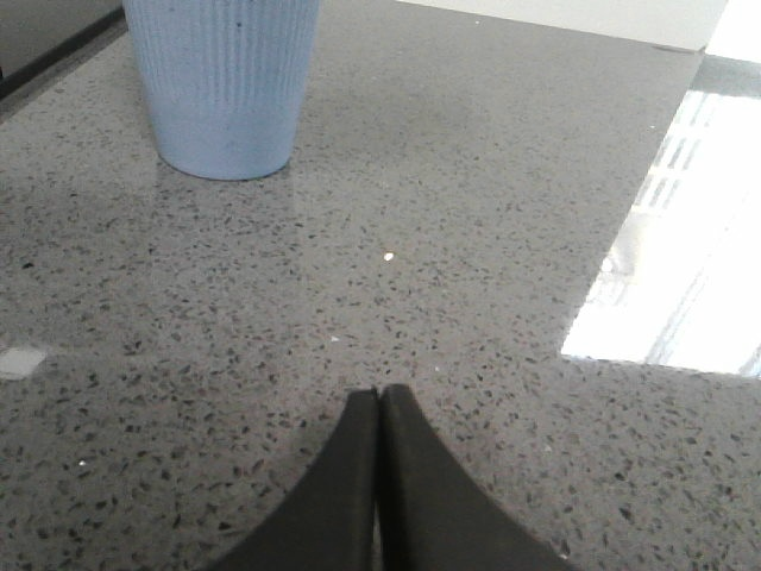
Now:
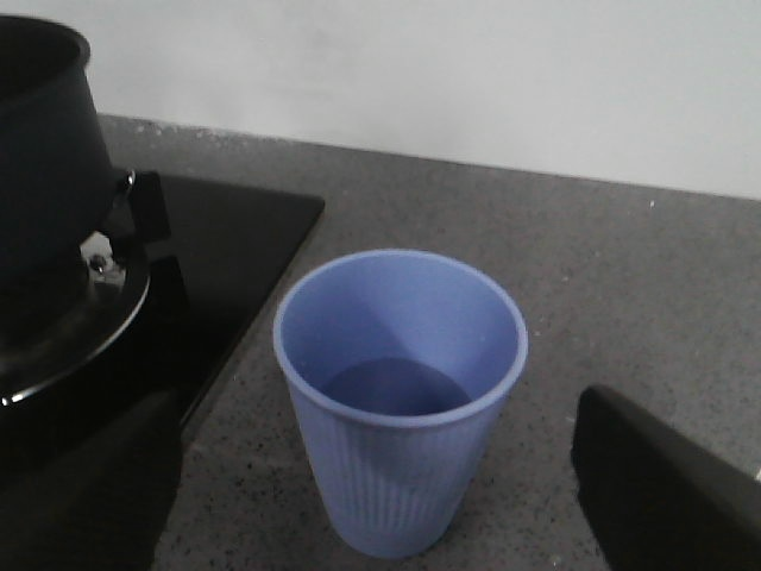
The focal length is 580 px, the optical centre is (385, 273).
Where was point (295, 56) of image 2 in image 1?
out of view
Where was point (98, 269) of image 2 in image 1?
out of view
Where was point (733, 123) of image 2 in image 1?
out of view
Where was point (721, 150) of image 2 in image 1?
out of view
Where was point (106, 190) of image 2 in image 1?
out of view
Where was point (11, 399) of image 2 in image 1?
out of view
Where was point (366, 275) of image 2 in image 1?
out of view
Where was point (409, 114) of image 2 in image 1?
out of view
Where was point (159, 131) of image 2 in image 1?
out of view
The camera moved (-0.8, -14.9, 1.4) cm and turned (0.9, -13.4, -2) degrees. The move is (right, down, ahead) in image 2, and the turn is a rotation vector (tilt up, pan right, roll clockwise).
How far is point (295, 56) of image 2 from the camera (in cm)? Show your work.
Same point in image 1: out of view, so can't triangulate
Depth by eye ≈ 47.9 cm
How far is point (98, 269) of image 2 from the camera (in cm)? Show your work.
Same point in image 1: out of view, so can't triangulate
Depth by eye ≈ 34.5 cm
